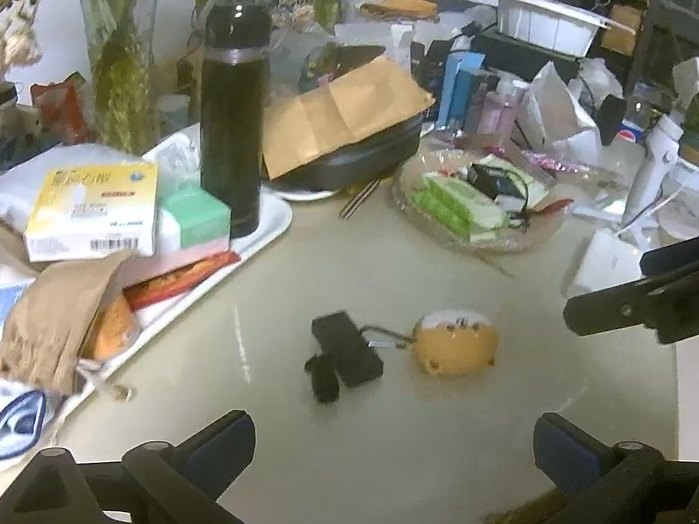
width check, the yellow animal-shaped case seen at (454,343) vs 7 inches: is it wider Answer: No
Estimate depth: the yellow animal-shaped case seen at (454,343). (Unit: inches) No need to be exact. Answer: 14 inches
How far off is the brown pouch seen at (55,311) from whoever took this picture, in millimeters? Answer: 262 millimeters
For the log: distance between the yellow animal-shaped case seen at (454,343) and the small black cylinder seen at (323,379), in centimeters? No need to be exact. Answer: 10 centimeters
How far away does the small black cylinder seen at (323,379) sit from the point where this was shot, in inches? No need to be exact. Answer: 13 inches
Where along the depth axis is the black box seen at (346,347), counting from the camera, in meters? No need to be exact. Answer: 0.37 meters
